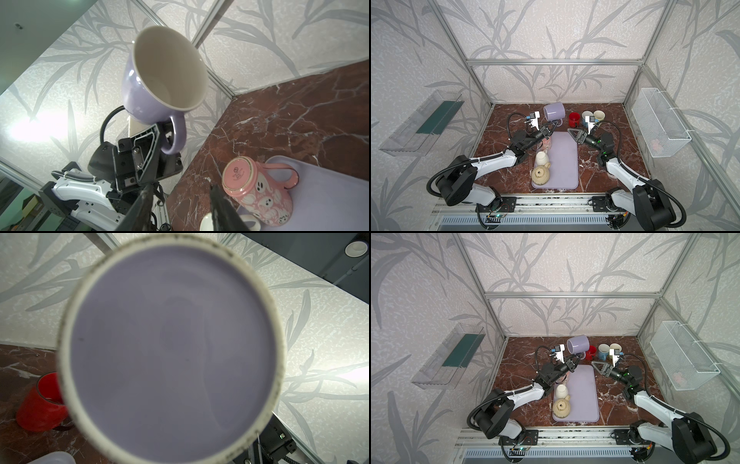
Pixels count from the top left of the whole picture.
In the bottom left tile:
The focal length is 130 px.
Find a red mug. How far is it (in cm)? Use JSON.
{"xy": [40, 405], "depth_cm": 24.5}
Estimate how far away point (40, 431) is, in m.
0.27
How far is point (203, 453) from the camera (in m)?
0.07
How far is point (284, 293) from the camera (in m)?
0.62
